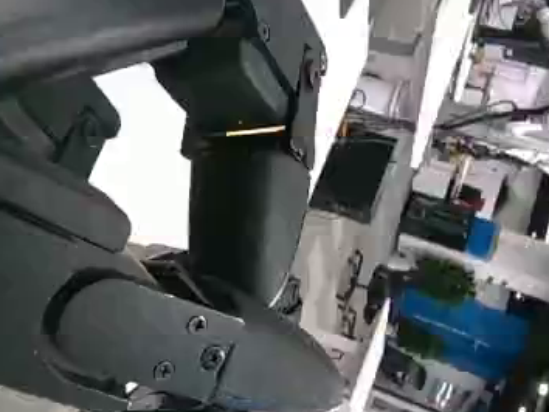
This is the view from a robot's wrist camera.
The spot at pixel <442, 304> appears at a camera distance of 5.21 m.
In this photo, of the spot at pixel <497, 299> and the spot at pixel <365, 364>, the one closer to the camera is the spot at pixel <365, 364>.
From the viewpoint of this photo, the spot at pixel <476, 259> is 5.10 m away.
Out of the spot at pixel <506, 27> and the spot at pixel <479, 355>, the one further from the camera is the spot at pixel <479, 355>.
From where the picture was taken, the spot at pixel <512, 209> is about 5.18 m away.
The spot at pixel <512, 209> and the spot at pixel <506, 27> are 2.62 m apart.
